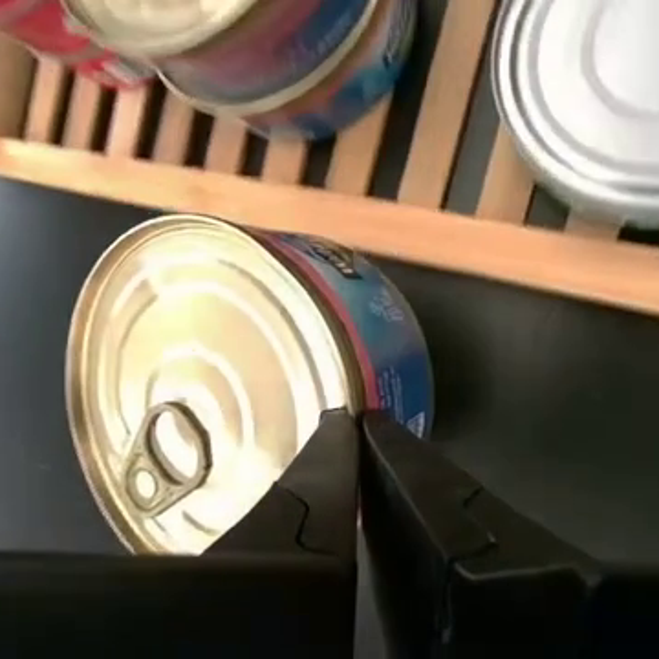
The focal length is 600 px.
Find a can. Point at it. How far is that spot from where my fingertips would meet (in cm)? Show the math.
Where the fingertips would meet: at (340, 438), depth ≈ 11.0 cm
Can: at (246, 330), depth ≈ 11.7 cm
Ahead = object depth − fingertip depth = 11.7 − 11.0 = 0.7 cm
Right of the fingertips ≈ -1.8 cm
Down from the fingertips ≈ -2.0 cm
Straight-line distance = √(ahead² + right² + down²) = √(0.7² + (-1.8)² + (-2.0)²) = 2.8 cm
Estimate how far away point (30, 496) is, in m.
0.274
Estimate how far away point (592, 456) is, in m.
0.177
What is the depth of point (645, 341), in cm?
17.1
